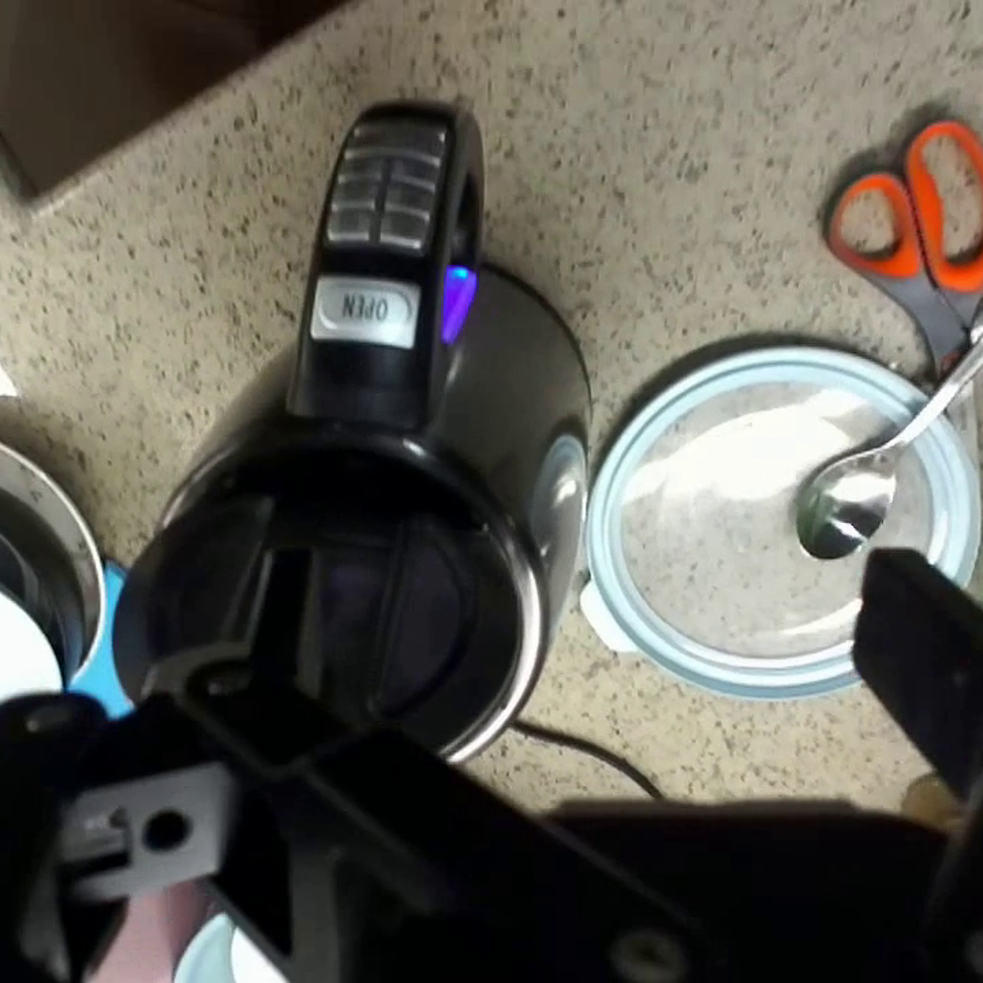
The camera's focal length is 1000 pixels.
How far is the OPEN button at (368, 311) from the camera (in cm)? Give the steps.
Physical size ≈ 3.0 cm
Edges: (312, 306), (417, 316)
Size in the image = sqrt((417 - 312)^2 + (316 - 306)^2) = 105 px
Distance from the camera = focal length * physical size / size in the image = 1000 * 3.0 / 105 = 28.6 cm
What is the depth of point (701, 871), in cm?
8.9
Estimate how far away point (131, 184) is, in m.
0.503
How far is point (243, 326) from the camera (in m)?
0.519
